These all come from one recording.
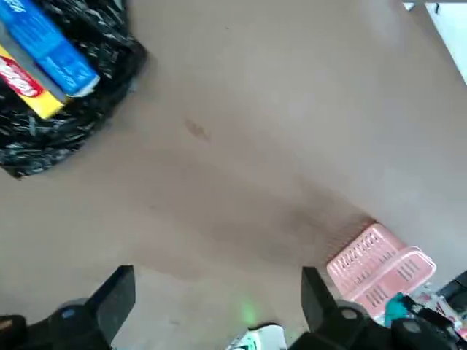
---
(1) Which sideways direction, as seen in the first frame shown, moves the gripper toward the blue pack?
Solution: left
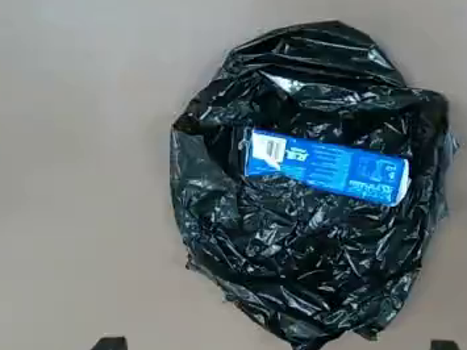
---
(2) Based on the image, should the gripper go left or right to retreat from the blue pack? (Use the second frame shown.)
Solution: left
